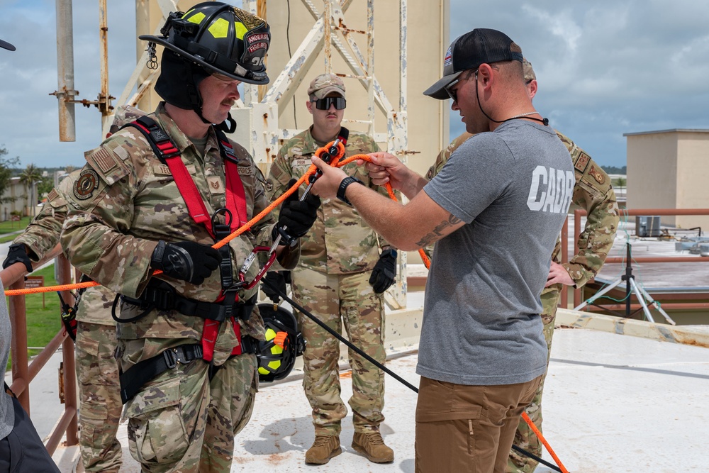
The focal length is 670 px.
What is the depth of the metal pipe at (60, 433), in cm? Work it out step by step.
Endpoints: (73, 407), (47, 450)
Real size ≈ 30.5 cm
Size in the image = sqrt((73 - 47)^2 + (450 - 407)^2) = 50 px
Distance from the camera = focal length * real size / size in the image = 670 * 30.5 / 50 = 408.7 cm
